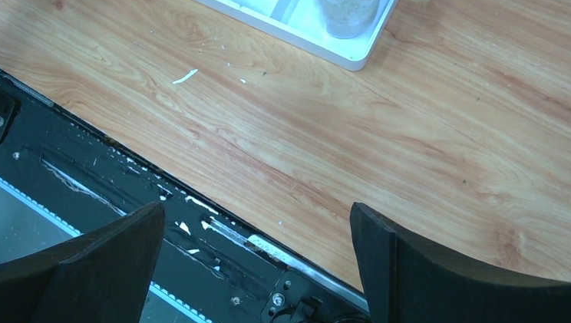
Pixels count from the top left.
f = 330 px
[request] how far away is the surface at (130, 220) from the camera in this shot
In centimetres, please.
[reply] Approximately 11.3 cm.
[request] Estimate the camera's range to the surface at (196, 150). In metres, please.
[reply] Approximately 0.381 m.
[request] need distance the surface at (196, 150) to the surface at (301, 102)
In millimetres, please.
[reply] Approximately 133 mm.
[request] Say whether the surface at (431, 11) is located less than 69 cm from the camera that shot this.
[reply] Yes.
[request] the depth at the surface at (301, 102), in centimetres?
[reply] Approximately 35.9 cm.
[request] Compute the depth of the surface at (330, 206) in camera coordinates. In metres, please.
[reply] Approximately 0.354 m.
